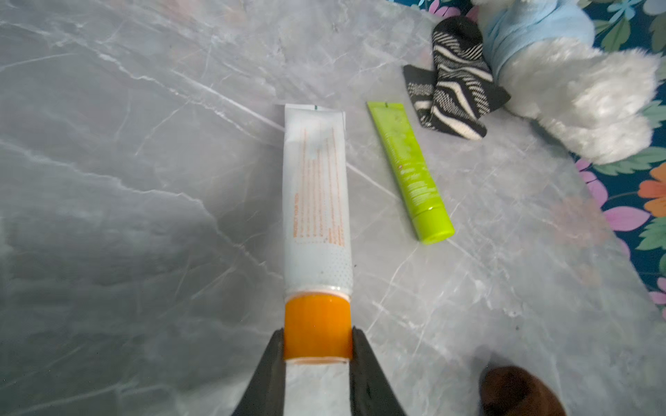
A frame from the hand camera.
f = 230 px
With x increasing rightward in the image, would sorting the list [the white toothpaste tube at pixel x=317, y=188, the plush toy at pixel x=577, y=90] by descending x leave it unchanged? no
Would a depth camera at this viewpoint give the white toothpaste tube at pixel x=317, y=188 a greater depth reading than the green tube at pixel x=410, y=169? no
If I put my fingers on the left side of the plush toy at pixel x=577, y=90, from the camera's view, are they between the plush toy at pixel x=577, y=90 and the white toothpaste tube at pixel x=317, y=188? yes
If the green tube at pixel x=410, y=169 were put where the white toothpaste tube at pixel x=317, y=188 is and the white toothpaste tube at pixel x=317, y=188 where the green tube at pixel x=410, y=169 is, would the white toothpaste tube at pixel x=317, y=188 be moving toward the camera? no
